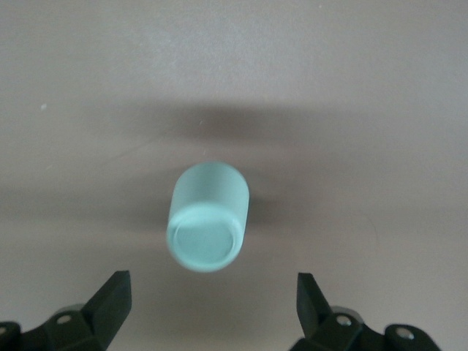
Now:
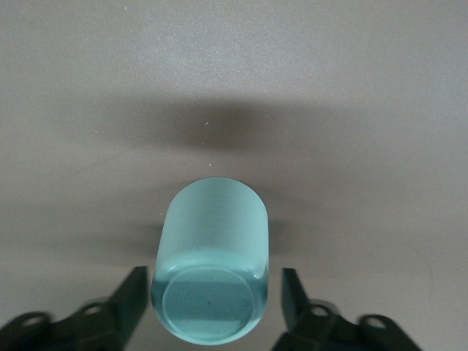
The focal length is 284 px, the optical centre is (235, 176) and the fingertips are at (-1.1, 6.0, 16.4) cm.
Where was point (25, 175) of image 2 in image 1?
[67, 165]
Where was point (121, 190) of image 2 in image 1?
[139, 174]
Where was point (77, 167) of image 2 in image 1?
[106, 158]
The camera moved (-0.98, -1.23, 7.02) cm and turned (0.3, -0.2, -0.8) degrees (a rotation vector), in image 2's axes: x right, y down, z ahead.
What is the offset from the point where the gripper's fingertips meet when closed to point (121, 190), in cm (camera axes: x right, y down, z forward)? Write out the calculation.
Match in image 1: (139, 174)
Lens distortion: small
With the camera's turn undone = (139, 174) rotated by (-0.3, 0.2, 0.8) degrees = (140, 174)
Shift in x = 140 - 121 = 19 px
Pixels from centre = 140 - 235 = -95 px
Depth = (focal length * move right - pixels from centre * move ahead) / shift = (284 * (-0.98) - (-95) * 7.02) / 19 = (-278.32 - (-666.9)) / 19 = 388.58 / 19 = 20.5 cm
Right of the camera = (x - centre x) * depth / focal length = (121 - 235) * 20.5 / 284 = -8.2 cm
Down from the camera = (y - centre y) * depth / focal length = (190 - 176) * 20.5 / 284 = 1.0 cm
From the fingertips = (right, down, depth) - fingertips = (-8.2, 1.0, 20.5) - (-1.1, 6.0, 16.4) = (-7.1, -5.0, 4.1) cm
Would closing now pinch that exact spot? no
